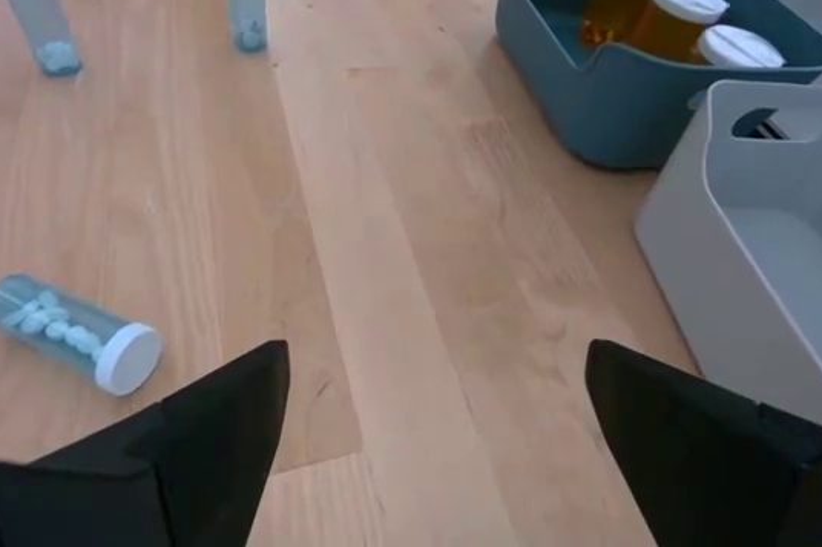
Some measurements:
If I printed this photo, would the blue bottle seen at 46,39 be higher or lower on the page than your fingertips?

Higher

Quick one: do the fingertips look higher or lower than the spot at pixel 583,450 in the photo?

Higher

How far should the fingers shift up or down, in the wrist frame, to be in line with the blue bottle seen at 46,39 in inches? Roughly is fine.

Up by 3 in

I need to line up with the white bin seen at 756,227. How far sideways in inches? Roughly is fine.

Right by 8 in

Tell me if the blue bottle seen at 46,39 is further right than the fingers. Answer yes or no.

No

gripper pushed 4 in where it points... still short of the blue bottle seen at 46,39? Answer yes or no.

Yes

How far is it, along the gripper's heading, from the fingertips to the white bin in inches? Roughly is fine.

7 in

